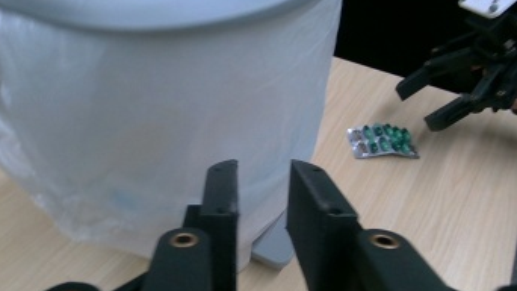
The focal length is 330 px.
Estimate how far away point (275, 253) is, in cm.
29.4
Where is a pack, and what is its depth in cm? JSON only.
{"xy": [384, 143], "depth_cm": 41.2}
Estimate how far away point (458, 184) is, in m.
0.38
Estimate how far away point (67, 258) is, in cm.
32.6
